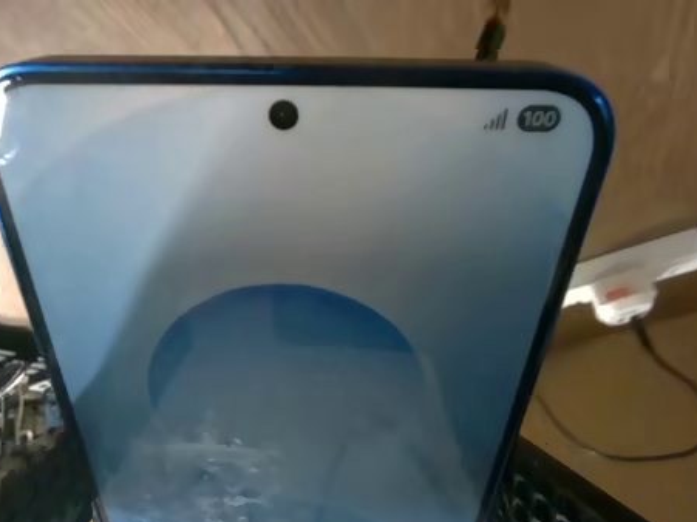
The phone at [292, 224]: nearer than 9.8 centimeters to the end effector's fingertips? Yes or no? yes
